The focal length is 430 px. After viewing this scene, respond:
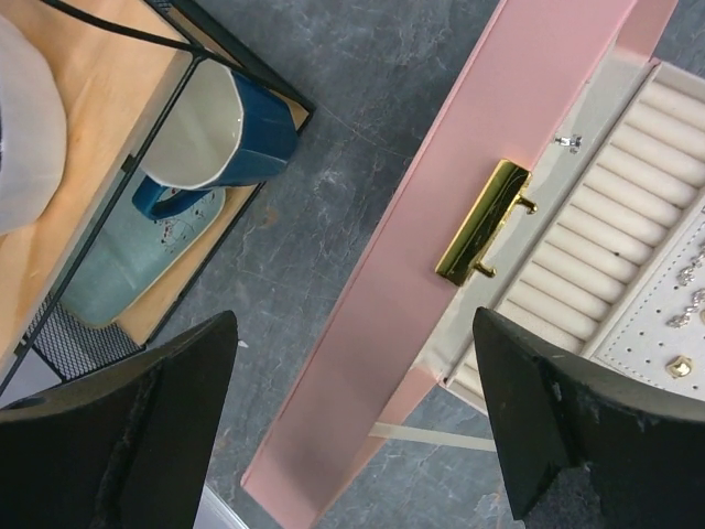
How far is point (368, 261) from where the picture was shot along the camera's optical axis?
0.387ft

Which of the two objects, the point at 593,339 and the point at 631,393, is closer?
the point at 631,393

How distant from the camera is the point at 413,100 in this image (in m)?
0.341

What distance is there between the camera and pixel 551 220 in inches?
9.99

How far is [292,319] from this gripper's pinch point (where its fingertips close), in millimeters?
257

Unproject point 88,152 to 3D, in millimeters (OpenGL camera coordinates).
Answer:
(-143, 60, -226)

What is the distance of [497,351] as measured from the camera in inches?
4.85

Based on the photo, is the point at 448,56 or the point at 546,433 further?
the point at 448,56

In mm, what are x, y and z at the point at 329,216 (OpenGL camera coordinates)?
(-25, 42, -374)

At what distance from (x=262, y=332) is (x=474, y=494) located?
23.9 cm

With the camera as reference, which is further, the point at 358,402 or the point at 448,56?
the point at 448,56

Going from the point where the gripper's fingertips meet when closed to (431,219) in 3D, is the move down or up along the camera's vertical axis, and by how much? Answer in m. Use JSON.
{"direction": "up", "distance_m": 0.030}

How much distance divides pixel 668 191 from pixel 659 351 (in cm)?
9.4

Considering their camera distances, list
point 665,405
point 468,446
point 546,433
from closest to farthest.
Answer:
1. point 665,405
2. point 546,433
3. point 468,446

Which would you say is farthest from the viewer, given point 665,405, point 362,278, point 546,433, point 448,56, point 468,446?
point 468,446

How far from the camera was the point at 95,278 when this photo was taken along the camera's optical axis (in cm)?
40.9

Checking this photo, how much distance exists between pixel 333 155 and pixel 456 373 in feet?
0.661

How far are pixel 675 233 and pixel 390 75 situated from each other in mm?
227

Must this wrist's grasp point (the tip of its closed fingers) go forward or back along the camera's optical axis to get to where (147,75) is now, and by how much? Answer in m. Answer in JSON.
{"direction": "forward", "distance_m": 0.061}

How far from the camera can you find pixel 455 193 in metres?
0.108

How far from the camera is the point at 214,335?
12.7cm

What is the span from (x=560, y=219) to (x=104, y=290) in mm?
396

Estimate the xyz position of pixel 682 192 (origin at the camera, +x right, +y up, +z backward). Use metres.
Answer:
(0.185, 0.042, -0.244)

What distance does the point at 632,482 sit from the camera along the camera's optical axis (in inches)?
2.53

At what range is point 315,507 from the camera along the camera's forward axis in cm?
13.2

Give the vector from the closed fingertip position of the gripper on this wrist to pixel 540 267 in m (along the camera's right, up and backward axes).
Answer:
(0.115, 0.018, -0.120)

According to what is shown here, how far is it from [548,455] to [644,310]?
0.207 m
